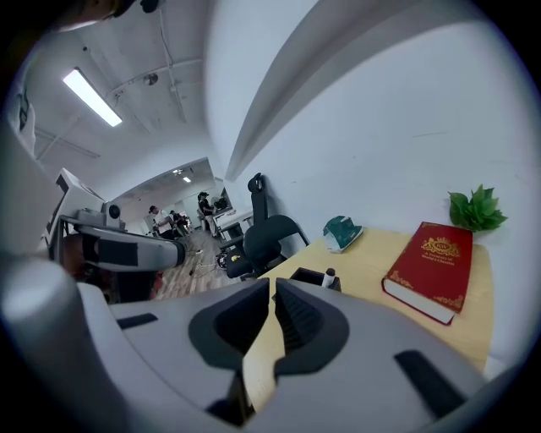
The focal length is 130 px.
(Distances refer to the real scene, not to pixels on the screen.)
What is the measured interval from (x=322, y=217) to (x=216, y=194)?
516.8 centimetres

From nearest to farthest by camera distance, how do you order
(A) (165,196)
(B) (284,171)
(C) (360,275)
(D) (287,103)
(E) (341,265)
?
1. (C) (360,275)
2. (E) (341,265)
3. (D) (287,103)
4. (B) (284,171)
5. (A) (165,196)

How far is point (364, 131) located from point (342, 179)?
0.22 m

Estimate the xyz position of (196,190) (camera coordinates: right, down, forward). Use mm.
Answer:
(-3188, -1089, 4815)

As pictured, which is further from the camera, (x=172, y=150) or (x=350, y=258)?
(x=172, y=150)

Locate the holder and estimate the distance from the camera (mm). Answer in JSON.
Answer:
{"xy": [305, 275], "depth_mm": 244}

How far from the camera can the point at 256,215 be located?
1360 mm

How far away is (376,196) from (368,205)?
0.178 ft

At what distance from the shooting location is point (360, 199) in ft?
1.54

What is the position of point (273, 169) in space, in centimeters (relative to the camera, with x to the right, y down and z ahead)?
(0.4, -38.7, 100.8)

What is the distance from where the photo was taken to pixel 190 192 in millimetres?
4715

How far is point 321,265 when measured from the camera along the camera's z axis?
0.40 m

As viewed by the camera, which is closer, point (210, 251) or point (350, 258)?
point (350, 258)

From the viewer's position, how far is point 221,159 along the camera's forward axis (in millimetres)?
2255

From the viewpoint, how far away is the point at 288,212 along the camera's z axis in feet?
3.57

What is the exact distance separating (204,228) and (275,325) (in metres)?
4.43

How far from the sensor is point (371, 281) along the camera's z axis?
26.1 cm

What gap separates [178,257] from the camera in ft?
0.33
